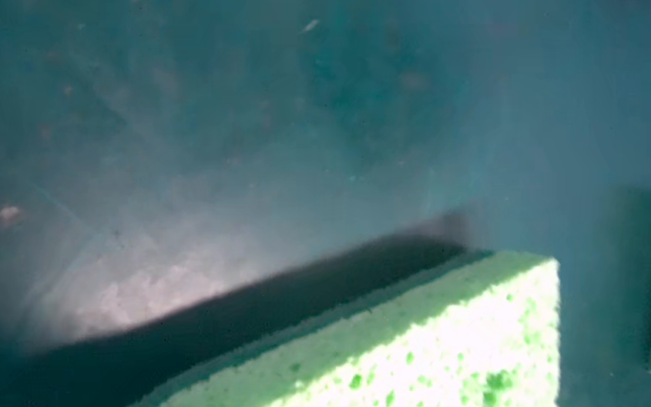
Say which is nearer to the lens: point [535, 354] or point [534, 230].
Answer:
Point [535, 354].
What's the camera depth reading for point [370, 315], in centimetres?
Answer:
12.7 cm.
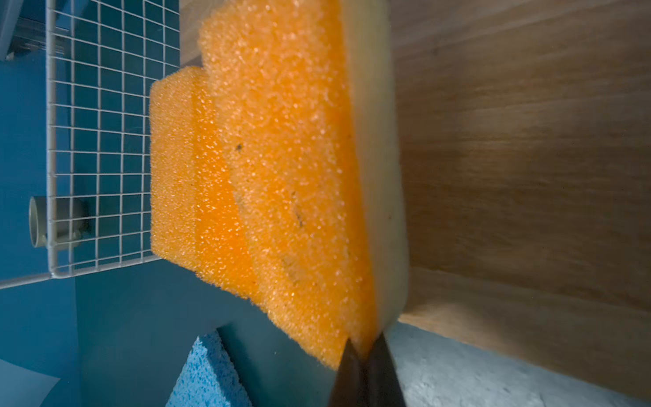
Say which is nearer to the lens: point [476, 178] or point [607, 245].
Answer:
Point [607, 245].
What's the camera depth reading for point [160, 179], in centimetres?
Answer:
21.7 cm.
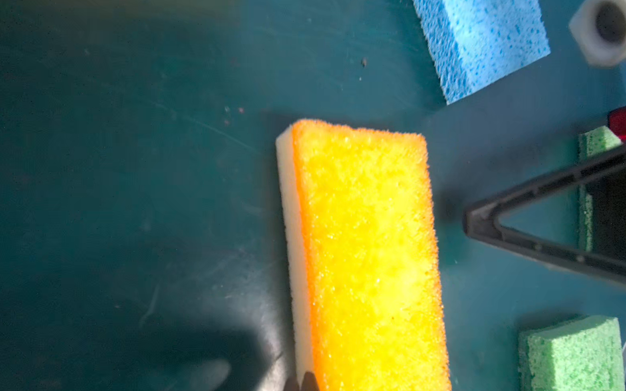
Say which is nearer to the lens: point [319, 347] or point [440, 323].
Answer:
Point [319, 347].
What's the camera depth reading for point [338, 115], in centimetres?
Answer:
13.9 cm.
